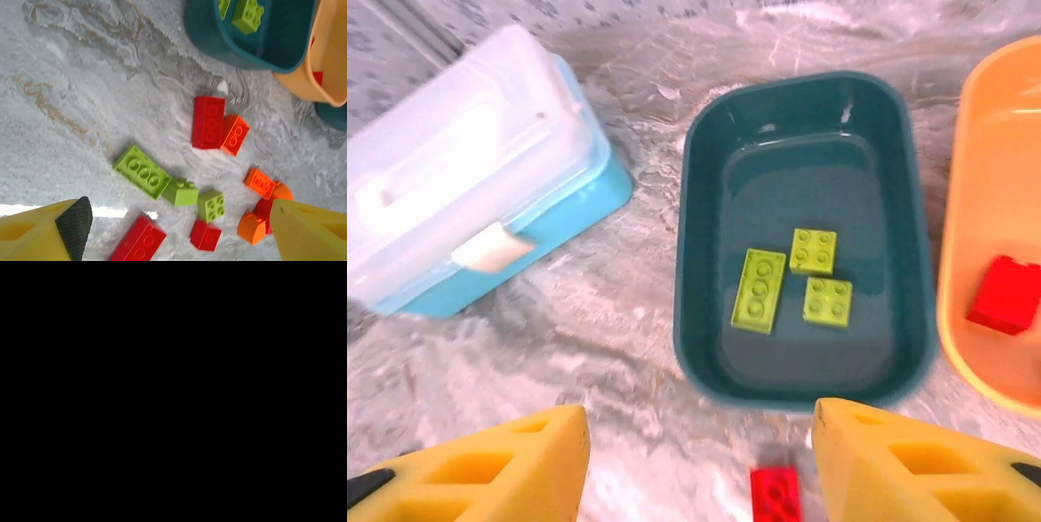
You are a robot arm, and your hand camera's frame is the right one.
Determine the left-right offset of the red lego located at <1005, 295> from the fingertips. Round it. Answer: Right: 20 cm.
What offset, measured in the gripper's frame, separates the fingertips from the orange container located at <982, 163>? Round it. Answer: Right: 22 cm / up: 0 cm / forward: 25 cm.
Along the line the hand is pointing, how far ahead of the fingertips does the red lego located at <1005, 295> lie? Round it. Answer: Roughly 16 cm.
